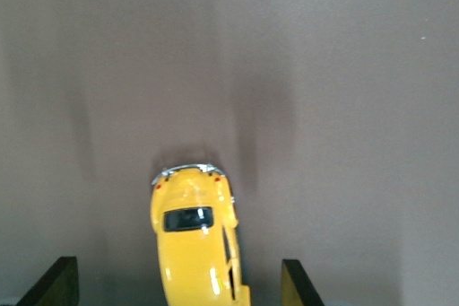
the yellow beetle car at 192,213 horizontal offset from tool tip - Right 0.4 centimetres
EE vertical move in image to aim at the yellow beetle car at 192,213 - Up
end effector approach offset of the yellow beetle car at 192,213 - 0.6 centimetres
